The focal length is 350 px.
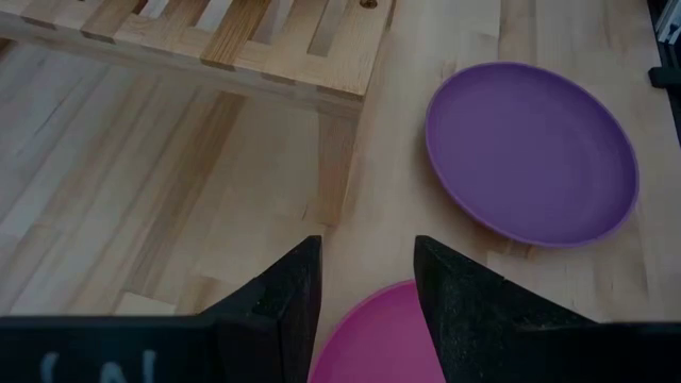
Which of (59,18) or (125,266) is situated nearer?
(59,18)

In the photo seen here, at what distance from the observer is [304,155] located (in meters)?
0.328

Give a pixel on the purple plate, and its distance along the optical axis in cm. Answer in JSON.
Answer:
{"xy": [532, 150], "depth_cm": 34.0}

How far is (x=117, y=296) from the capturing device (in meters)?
0.264

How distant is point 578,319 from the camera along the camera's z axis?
2.36 inches

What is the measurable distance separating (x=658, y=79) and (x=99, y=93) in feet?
2.010

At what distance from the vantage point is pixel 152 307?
0.859 feet

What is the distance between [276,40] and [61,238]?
0.260 m

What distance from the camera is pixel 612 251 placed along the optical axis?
12.12 inches

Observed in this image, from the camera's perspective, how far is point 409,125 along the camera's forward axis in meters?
0.350

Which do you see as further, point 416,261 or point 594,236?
point 594,236

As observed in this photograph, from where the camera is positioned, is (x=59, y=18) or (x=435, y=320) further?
(x=59, y=18)

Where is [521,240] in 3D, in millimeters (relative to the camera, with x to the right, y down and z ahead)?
(146, 38, 280)

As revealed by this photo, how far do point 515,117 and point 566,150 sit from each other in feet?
0.193

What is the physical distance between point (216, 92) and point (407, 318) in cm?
28.4

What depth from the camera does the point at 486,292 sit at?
0.070 metres

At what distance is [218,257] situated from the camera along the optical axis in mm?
282

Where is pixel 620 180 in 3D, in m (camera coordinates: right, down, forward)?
(0.258, -0.014, 0.316)
